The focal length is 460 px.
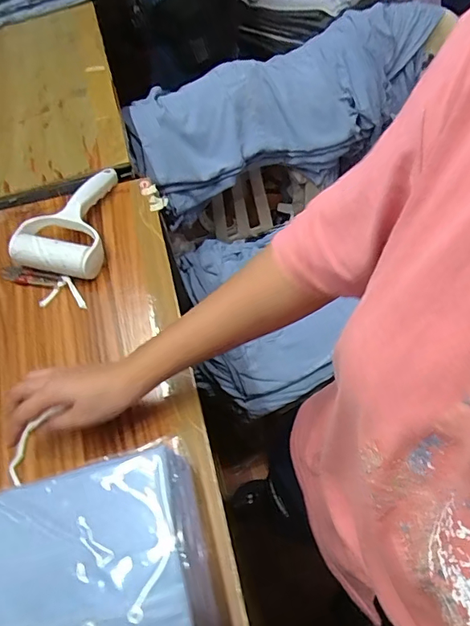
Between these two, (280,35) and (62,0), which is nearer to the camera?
(62,0)

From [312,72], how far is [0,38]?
2.030 ft

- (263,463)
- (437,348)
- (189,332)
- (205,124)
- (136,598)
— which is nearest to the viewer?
(437,348)

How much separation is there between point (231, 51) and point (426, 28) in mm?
543

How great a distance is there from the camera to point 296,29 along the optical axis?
140.9 centimetres

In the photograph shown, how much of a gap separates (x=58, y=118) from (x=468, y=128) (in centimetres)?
73.2

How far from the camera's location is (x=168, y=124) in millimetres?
896

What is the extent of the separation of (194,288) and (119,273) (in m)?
0.369

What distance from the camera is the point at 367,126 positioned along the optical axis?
3.434 ft

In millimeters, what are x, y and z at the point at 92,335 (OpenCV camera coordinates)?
(-174, 29, 574)

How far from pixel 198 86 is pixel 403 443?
0.870 metres

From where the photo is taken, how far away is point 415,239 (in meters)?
0.232

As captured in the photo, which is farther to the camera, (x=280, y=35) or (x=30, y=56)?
(x=280, y=35)

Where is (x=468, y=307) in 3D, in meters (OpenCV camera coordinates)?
(0.106, -0.002, 0.200)

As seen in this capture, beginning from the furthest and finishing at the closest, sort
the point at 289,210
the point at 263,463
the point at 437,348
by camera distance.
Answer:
the point at 263,463, the point at 289,210, the point at 437,348

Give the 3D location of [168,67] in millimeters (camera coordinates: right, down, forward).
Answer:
(-173, -649, 1254)

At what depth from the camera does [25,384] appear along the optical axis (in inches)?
18.02

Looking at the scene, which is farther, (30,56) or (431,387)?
(30,56)

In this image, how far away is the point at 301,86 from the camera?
97.6cm

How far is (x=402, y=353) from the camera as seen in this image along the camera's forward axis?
226mm

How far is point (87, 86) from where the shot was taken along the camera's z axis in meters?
0.826

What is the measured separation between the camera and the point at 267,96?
37.44 inches

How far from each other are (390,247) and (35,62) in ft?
3.070
